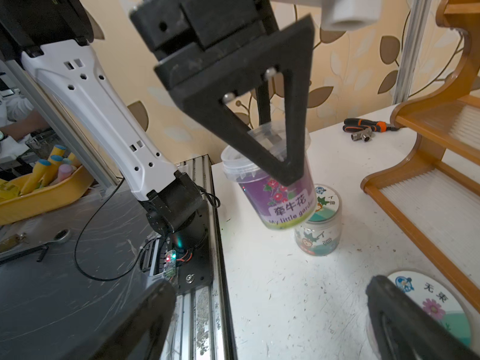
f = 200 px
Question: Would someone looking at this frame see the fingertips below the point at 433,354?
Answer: No.

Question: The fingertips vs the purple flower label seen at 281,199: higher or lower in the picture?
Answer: In the picture, the fingertips appear lower than the purple flower label seen at 281,199.

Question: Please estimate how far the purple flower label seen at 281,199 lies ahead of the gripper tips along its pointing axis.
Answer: I'd say 0.058 metres.

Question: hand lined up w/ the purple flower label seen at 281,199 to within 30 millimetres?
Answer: yes

